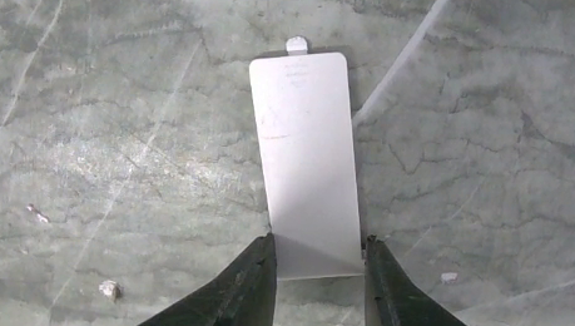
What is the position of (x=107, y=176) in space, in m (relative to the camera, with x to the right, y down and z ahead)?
(-0.048, 0.004, 0.151)

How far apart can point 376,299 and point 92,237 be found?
0.093m

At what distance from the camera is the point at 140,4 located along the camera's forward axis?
0.136 meters

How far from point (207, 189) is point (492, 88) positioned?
0.079 meters

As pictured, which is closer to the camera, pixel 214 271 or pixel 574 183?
pixel 574 183

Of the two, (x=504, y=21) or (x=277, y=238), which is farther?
(x=277, y=238)

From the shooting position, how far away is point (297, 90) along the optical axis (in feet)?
0.450

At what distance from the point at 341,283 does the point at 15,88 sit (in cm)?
10.0

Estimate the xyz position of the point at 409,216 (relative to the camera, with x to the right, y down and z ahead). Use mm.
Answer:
(33, 15, 146)

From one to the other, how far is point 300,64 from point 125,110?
4.7 cm

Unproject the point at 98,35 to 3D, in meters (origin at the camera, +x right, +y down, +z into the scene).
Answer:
(-0.046, -0.031, 0.139)

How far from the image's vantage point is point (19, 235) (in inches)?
6.30

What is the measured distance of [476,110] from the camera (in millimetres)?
134

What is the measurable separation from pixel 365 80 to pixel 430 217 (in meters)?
0.041

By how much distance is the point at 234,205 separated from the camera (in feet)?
0.492

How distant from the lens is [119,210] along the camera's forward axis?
0.506 feet

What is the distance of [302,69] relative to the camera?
135 mm

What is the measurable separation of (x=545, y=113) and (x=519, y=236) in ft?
0.114

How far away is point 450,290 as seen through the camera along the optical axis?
0.152m

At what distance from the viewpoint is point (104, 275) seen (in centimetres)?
16.2
